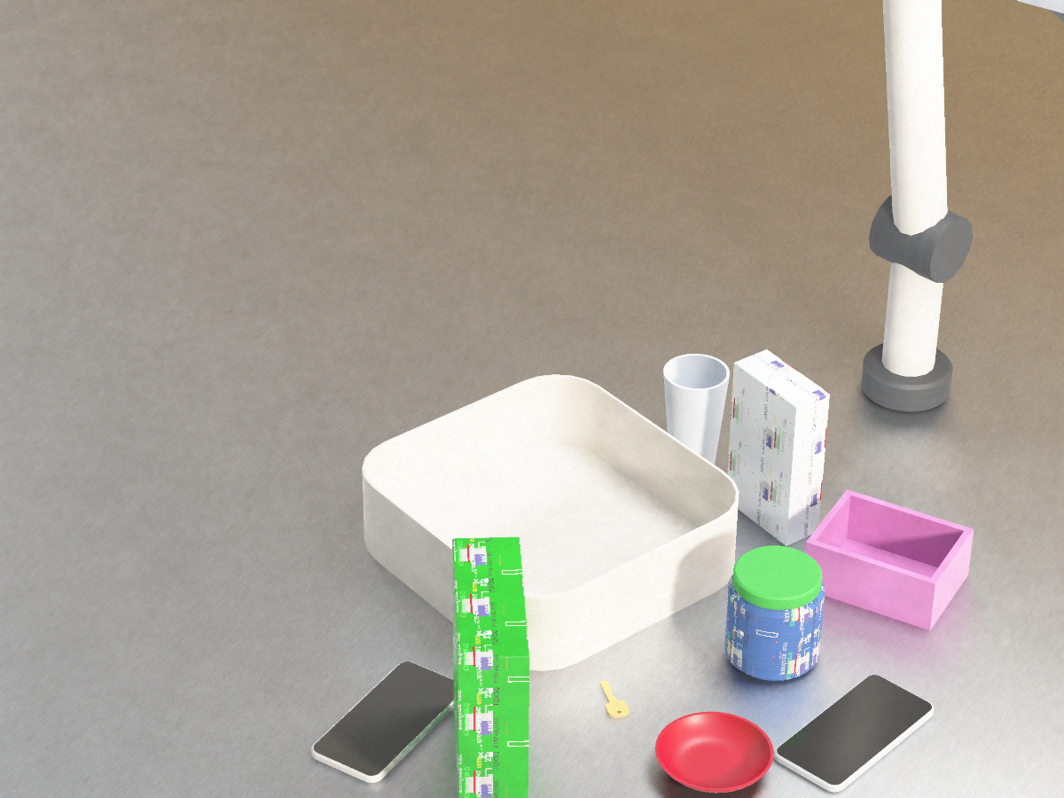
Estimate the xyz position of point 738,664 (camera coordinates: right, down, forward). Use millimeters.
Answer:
(193, 249, 2653)

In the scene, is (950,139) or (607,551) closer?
(607,551)

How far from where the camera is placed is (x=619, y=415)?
2885 mm

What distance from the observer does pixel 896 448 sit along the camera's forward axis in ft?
9.73

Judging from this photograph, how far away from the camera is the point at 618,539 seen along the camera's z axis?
2826 millimetres

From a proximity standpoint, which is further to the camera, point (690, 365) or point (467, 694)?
point (690, 365)

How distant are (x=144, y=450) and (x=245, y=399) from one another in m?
0.14

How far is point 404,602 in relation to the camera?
2.74 metres

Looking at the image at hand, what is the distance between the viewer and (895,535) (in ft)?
9.18

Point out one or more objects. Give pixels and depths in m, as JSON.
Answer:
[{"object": "box", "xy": [490, 668], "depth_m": 2.370}, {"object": "jar", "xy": [774, 613], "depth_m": 2.603}]

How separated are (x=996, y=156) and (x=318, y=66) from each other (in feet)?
2.88

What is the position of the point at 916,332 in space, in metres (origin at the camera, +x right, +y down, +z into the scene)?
(0.405, -0.071, 2.984)

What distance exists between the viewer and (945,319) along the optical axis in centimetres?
317.5

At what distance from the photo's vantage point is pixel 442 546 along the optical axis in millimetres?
2682

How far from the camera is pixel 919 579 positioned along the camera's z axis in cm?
269.1

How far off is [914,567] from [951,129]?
35.91 inches

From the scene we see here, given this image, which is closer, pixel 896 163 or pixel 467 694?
pixel 467 694

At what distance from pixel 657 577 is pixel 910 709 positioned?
0.887ft
